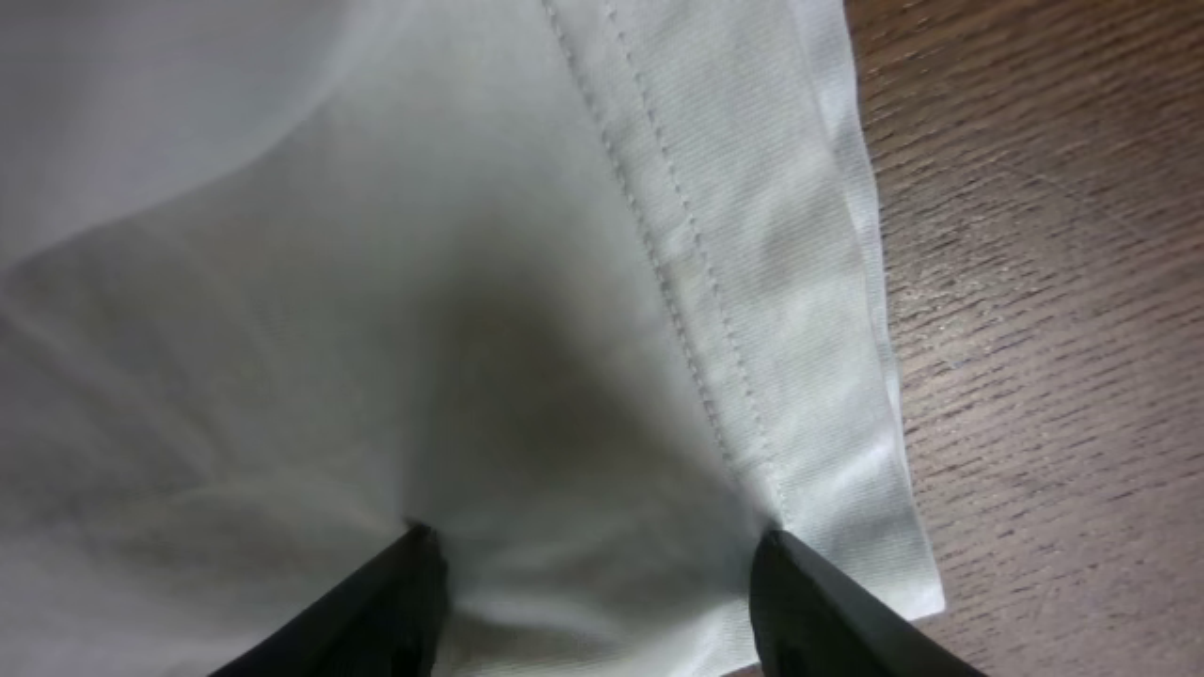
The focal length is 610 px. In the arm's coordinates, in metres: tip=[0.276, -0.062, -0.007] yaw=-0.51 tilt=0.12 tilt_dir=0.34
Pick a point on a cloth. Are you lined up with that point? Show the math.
Cloth: pixel (441, 251)
Where the gripper would land: (593, 546)
Error right in the image ≈ -0.021 m
Error up in the image ≈ 0.048 m
Image right, in the arm's axes = (cos(yaw), sin(yaw)) = (cos(-0.51), sin(-0.51)) = (0.873, -0.488)
Image up, in the arm's axes = (-sin(yaw), cos(yaw)) = (0.488, 0.873)
Move = error right × image right + error up × image up = -0.021 × (0.873, -0.488) + 0.048 × (0.488, 0.873) = (0.005, 0.052) m
Target = tip + move = (0.276, -0.062) + (0.005, 0.052) = (0.281, -0.010) m
Length of the move = √(0.005² + 0.052²) = 0.052 m
Lined up (within 0.02 m)? 0.052 ≥ 0.02, so no
